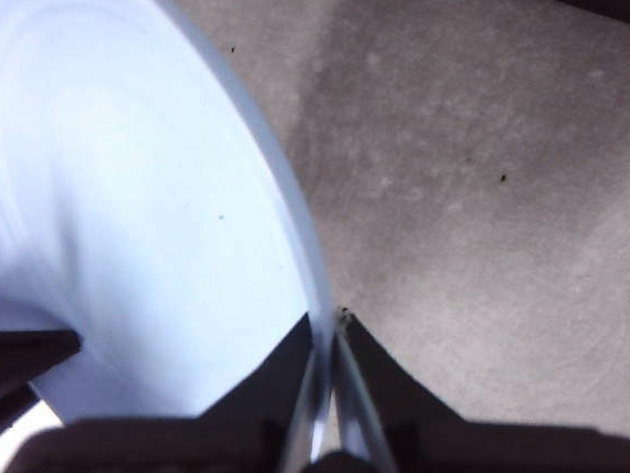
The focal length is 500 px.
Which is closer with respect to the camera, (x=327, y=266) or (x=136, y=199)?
(x=136, y=199)

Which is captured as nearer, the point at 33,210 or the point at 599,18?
the point at 33,210

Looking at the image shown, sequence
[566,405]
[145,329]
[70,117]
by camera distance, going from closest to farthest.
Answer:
[70,117] < [145,329] < [566,405]

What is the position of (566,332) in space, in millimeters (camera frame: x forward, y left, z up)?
(303, -154, -59)

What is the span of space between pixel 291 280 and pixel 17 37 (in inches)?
4.69

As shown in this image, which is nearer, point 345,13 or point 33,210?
point 33,210

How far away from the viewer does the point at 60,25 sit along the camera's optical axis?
151 millimetres

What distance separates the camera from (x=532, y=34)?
11.54 inches

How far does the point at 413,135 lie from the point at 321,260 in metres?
0.238

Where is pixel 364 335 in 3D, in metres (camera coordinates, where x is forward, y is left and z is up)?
(0.115, -0.011, -0.023)

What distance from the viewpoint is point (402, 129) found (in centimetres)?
33.0

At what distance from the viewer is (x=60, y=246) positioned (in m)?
0.210

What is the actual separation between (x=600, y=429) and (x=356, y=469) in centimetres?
29.4

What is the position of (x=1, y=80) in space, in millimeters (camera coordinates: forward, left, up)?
(178, 110, 55)

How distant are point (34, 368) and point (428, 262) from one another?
0.754ft

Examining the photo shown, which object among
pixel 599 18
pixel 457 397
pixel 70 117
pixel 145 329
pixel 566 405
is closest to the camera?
pixel 70 117

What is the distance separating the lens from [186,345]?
18.7cm

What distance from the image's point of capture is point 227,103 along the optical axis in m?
0.102

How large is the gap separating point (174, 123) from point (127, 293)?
3.30 inches

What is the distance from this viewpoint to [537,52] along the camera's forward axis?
0.961ft

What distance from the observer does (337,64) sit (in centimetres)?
34.3

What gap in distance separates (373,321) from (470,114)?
0.507ft

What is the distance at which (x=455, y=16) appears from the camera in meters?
0.309
